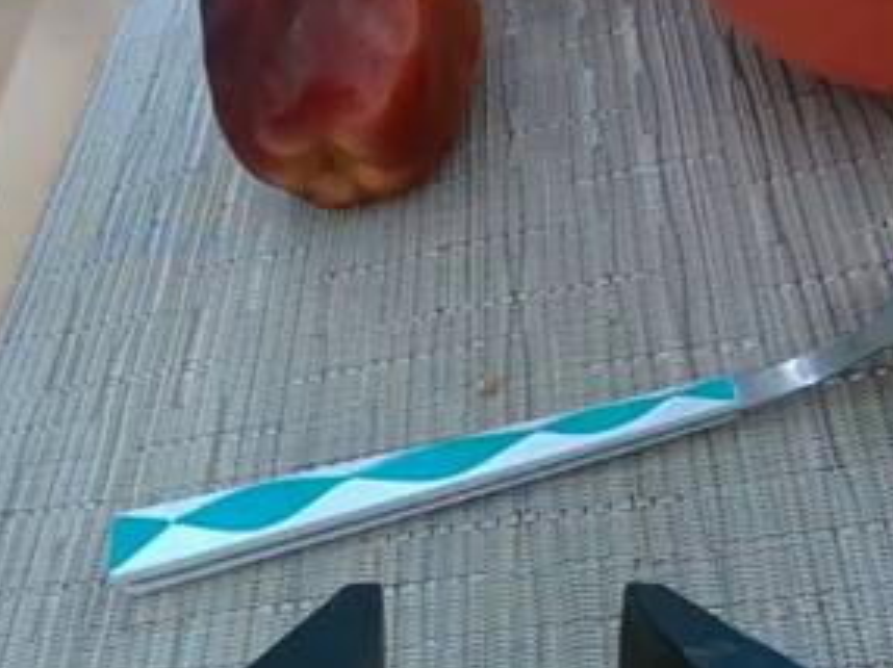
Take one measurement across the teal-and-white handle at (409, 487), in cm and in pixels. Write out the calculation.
Physical size ≈ 11.9 cm
Endpoints: (107, 556), (735, 414)
Size in the image = √((735 - 107)² + (556 - 414)²) = 644 px
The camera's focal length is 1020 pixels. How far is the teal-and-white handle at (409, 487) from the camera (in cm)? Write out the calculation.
Depth = focal length · physical size / size in the image = 1020 · 11.9 / 644 = 18.8 cm
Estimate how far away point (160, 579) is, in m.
0.192
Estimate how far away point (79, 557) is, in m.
0.212
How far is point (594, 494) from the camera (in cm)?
18.1
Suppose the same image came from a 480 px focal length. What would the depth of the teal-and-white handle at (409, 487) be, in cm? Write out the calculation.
Depth = focal length · physical size / size in the image = 480 · 11.9 / 644 = 8.9 cm
